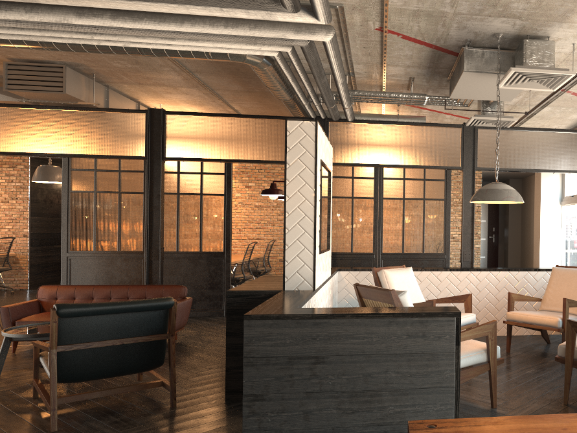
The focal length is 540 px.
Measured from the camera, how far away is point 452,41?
4.99 metres

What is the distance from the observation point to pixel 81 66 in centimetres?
728

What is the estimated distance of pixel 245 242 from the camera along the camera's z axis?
1230 centimetres

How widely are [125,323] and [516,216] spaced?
11.0 meters

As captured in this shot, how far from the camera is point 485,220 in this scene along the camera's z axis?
13.9 metres

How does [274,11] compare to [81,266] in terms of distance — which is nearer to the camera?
[274,11]

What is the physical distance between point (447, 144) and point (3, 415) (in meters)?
5.22

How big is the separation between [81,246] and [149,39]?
477cm

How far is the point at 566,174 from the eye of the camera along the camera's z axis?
1000cm

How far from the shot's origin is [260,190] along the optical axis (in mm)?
12281

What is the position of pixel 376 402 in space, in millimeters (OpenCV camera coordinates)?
(470, 1033, 2984)

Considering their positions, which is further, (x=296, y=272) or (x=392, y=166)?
(x=392, y=166)

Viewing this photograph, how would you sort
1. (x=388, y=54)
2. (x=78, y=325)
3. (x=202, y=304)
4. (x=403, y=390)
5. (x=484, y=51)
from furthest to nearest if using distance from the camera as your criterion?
1. (x=202, y=304)
2. (x=388, y=54)
3. (x=484, y=51)
4. (x=78, y=325)
5. (x=403, y=390)

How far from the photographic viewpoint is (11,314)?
6.56m

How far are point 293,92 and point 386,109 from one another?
2175mm

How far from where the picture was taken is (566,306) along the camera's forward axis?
4.71 meters

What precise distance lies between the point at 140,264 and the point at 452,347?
21.2 ft

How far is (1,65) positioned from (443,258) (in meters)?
5.86

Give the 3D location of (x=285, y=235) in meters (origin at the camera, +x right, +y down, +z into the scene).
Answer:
(-0.01, 0.14, 4.27)

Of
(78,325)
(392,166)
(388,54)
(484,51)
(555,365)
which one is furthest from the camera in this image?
(392,166)

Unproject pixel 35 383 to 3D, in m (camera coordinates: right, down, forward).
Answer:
(-1.74, 1.23, 4.71)

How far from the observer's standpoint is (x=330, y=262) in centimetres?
548

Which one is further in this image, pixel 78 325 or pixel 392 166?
pixel 392 166
